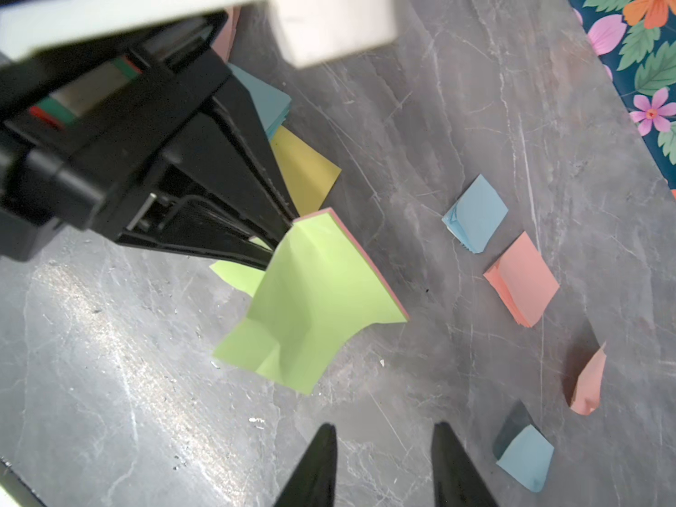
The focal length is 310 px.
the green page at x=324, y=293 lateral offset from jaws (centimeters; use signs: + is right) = -2.6
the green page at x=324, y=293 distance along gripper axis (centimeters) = 6.4
